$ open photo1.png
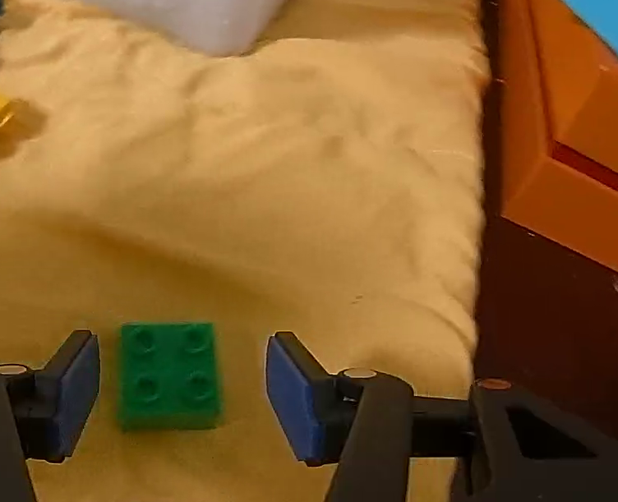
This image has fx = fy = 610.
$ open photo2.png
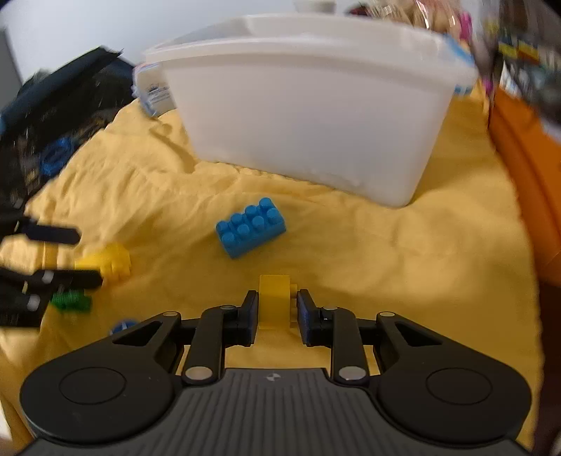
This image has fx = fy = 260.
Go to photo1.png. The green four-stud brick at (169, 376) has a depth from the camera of 18.3 cm.
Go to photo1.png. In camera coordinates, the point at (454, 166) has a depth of 29.8 cm.
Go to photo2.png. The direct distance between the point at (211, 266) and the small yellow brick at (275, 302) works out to 8.1 cm.
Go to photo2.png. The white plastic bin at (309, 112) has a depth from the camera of 17.7 cm.
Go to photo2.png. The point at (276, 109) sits 18.5 cm from the camera.
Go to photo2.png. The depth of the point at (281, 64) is 14.8 cm.
